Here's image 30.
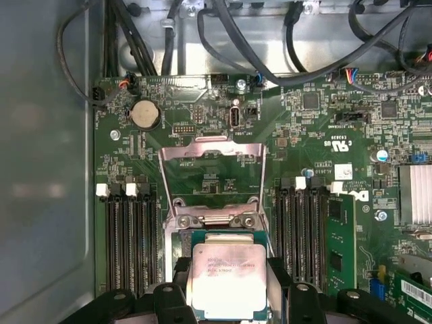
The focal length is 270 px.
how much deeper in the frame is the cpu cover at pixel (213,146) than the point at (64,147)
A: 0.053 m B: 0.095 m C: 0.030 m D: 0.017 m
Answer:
C
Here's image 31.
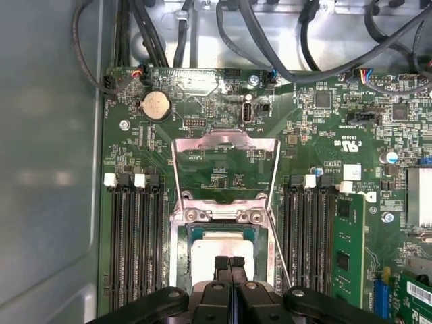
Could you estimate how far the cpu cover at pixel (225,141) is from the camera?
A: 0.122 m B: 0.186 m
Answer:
B
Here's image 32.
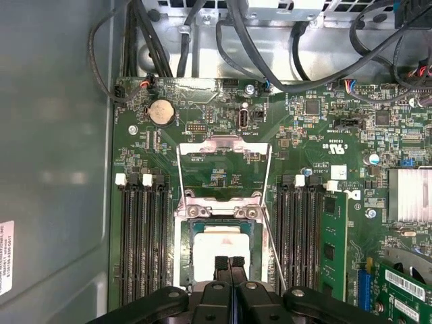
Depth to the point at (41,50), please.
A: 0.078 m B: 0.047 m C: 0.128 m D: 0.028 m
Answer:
C
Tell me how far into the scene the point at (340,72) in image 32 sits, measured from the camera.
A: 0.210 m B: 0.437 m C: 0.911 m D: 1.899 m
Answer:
A
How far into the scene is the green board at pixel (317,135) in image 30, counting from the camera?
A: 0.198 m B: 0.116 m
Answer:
A
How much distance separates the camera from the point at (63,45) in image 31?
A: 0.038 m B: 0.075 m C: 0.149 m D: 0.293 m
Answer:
C
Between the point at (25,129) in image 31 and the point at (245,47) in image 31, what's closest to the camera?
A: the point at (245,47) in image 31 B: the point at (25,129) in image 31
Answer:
B
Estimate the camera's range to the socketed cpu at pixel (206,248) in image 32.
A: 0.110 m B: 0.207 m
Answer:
B
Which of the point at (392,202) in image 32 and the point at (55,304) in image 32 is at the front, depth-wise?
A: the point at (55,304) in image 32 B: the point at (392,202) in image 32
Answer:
A
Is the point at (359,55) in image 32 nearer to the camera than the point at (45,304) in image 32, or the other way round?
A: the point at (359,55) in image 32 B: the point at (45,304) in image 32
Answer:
B
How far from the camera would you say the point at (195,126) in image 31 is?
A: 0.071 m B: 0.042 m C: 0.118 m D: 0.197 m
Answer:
D
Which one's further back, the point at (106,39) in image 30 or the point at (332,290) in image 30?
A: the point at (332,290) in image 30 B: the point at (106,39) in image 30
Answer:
B
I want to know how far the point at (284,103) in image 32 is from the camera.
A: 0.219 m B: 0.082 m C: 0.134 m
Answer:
A
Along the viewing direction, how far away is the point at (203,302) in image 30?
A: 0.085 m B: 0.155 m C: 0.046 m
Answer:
B
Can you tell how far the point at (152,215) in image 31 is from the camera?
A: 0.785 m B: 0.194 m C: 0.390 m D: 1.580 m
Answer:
B
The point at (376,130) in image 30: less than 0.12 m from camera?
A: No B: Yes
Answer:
A
